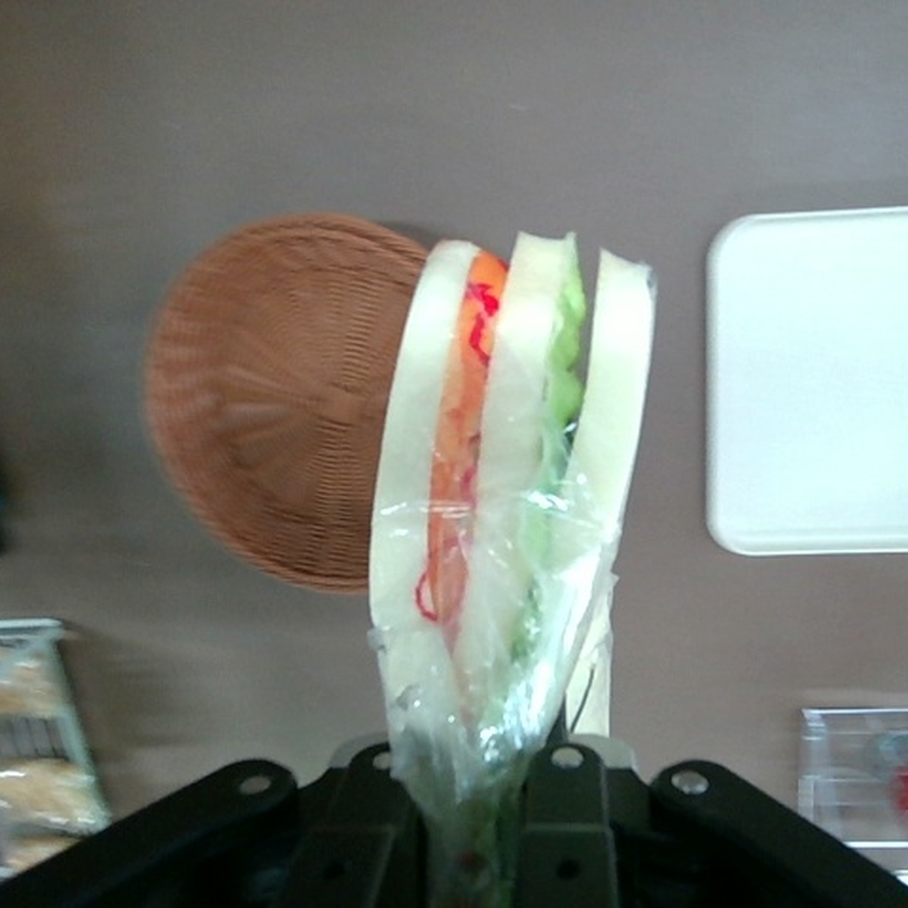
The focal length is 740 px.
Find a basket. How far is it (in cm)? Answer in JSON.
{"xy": [267, 398], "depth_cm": 60.2}
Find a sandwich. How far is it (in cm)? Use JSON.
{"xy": [513, 492], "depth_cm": 14.1}
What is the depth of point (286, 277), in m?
0.565
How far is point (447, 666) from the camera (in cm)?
13.2
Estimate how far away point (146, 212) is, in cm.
57.5
